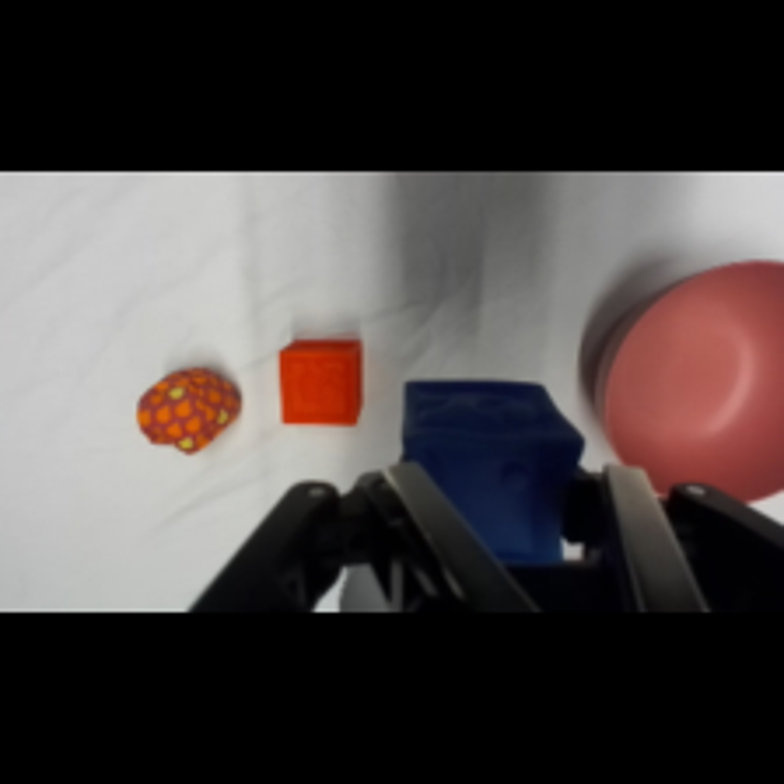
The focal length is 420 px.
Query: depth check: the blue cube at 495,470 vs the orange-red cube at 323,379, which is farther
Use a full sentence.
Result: Of the pair the blue cube at 495,470 and the orange-red cube at 323,379, the one farther out is the orange-red cube.
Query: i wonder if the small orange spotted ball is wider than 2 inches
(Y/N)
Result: Y
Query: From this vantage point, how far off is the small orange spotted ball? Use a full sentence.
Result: Along the camera's viewing axis, the small orange spotted ball is 12.4 inches out.
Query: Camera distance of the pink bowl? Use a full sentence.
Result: The distance from the camera to the pink bowl is 13.7 inches.
